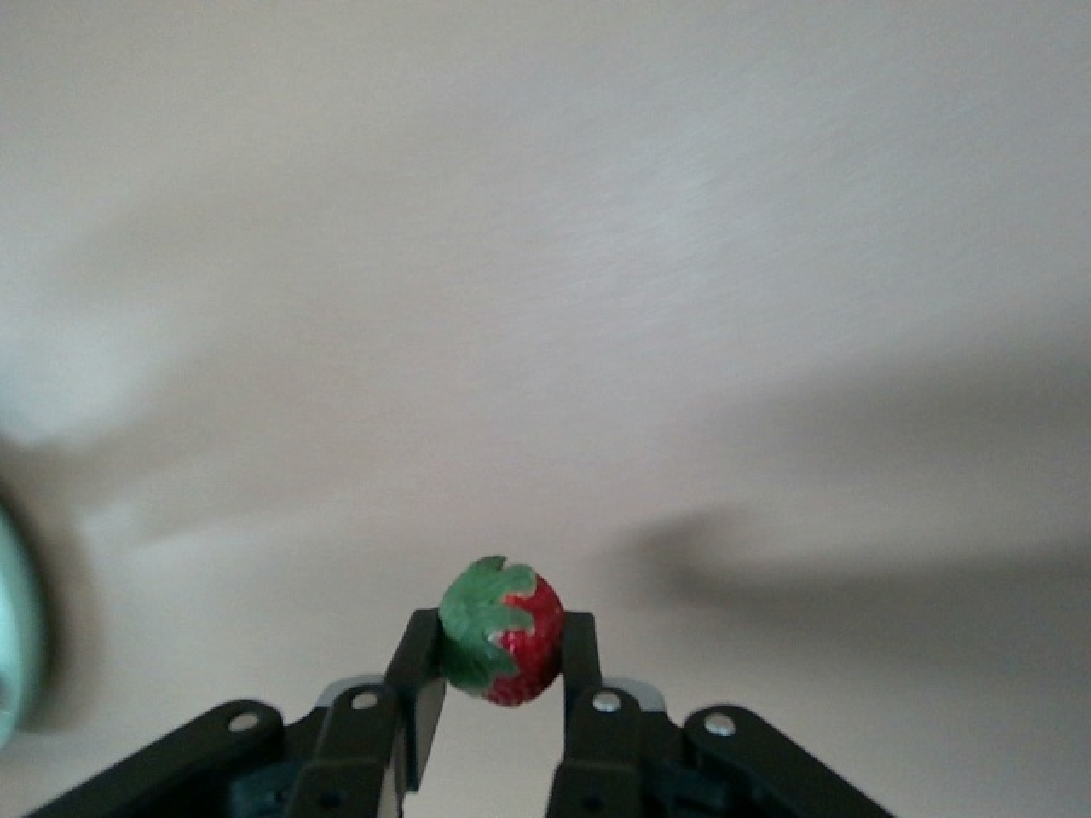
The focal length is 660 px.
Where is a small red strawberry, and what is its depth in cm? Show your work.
Pixel: (502, 614)
Edges: (495, 702), (504, 559)
Apparent span = sqrt((504 - 495)^2 + (702 - 559)^2) = 143 px
Real span: about 3.2 cm
Distance = focal length * real span / apparent span = 660 * 3.2 / 143 = 14.8 cm
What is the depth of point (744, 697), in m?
0.211
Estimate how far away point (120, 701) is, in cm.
36.1
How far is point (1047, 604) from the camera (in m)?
0.173
